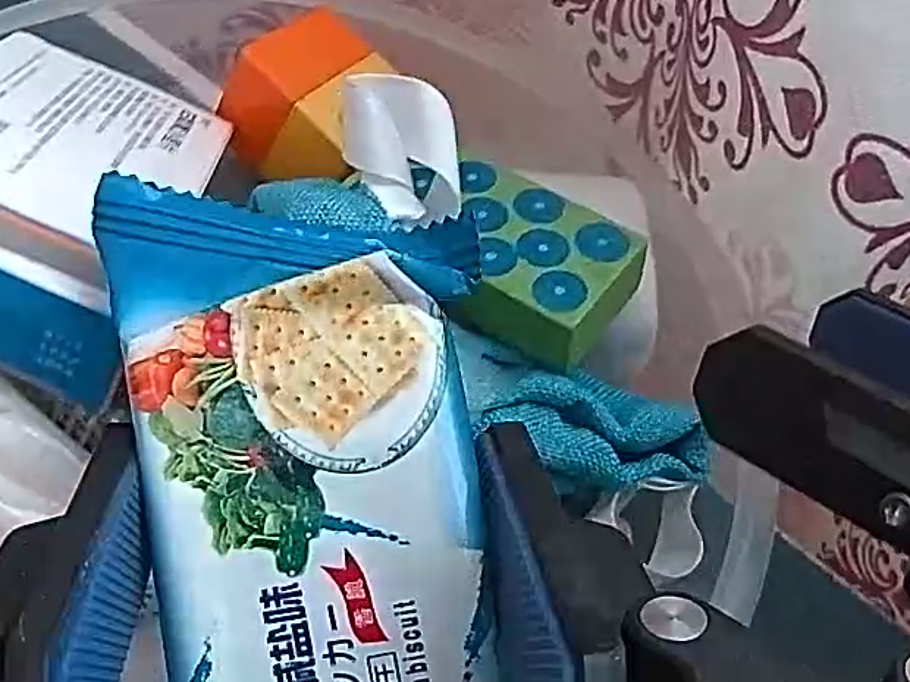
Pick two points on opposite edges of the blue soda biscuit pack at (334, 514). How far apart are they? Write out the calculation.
Actual span ≈ 4.2 cm
Endpoints: (149, 542), (482, 492)
Span in pixels = √((482 - 149)² + (542 - 492)²) = 337 px
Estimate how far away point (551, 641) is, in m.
0.08
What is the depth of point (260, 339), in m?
0.12
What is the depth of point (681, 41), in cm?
21.2
